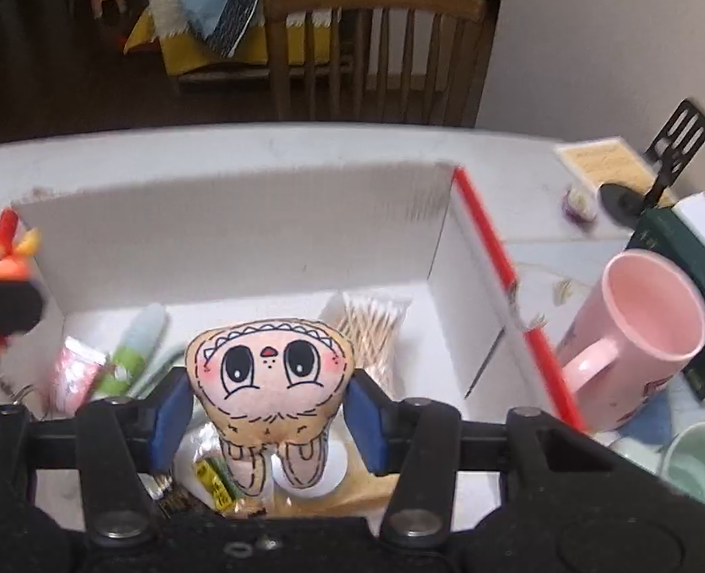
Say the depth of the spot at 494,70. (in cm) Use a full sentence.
From the viewpoint of this photo, the spot at 494,70 is 95.6 centimeters away.
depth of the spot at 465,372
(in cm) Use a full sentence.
The z-distance from the camera to the spot at 465,372 is 31.1 centimeters.
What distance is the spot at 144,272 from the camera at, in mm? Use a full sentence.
Measured from the camera, the spot at 144,272 is 314 millimeters away.
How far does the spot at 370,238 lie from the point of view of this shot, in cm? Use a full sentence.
The distance between the lens and the spot at 370,238 is 33.1 centimeters.
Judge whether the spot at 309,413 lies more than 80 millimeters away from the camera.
yes
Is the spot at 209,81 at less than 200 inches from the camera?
yes
